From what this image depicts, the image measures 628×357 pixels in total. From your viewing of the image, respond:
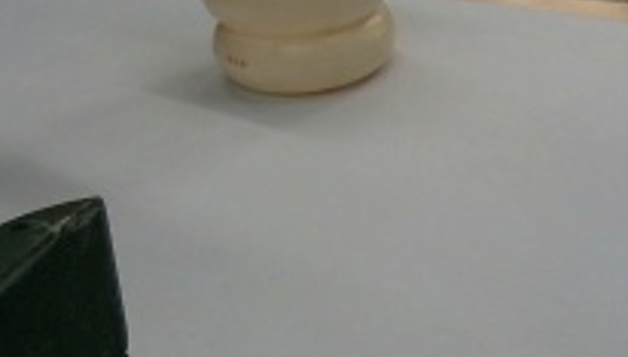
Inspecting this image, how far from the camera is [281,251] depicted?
25.1 cm

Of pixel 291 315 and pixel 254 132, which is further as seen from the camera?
pixel 254 132

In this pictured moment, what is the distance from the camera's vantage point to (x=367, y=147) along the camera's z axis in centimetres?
31.0

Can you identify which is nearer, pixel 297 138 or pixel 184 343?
pixel 184 343

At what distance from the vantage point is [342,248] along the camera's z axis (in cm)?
24.7

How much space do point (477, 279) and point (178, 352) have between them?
0.101 meters

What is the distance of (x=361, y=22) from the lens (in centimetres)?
35.8

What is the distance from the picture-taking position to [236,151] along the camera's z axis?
0.324 meters

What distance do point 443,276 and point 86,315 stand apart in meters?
0.160

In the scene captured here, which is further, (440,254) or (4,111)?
(4,111)

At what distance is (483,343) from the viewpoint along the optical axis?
19.5 cm

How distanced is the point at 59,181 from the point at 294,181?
110 mm

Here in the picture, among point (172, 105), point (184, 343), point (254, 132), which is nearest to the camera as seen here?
point (184, 343)

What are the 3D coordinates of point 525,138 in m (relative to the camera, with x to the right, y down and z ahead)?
(0.098, -0.018, 0.299)

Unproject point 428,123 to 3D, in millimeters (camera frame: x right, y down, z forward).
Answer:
(57, -27, 325)

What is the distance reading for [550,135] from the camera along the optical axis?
298mm

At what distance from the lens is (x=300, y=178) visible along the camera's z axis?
29.5 centimetres

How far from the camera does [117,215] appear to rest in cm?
28.7

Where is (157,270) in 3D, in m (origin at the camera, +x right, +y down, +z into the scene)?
(-0.057, 0.034, 0.252)

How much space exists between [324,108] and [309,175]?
6.7 centimetres

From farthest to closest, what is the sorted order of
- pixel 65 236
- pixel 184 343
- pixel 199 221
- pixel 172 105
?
pixel 172 105, pixel 199 221, pixel 184 343, pixel 65 236

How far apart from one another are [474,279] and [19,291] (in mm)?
174
